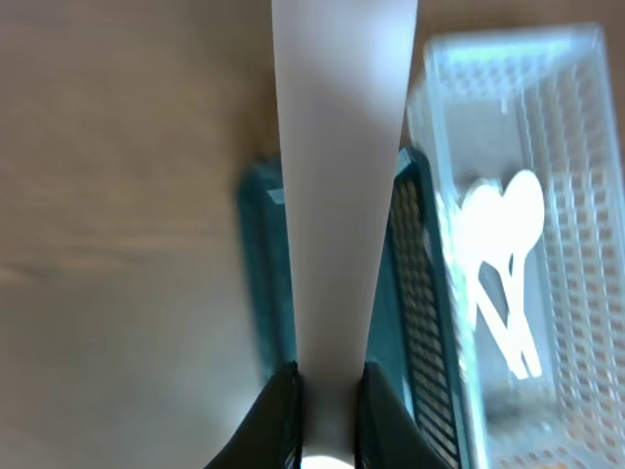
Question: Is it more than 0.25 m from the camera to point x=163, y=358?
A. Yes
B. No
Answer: A.

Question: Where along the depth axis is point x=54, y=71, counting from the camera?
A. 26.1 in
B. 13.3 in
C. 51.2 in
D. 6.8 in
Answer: B.

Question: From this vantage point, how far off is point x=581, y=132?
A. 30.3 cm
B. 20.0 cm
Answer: A.

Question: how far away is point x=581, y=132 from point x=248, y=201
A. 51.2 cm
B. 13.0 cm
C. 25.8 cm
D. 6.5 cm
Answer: C.

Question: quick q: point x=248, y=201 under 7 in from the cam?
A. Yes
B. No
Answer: B.

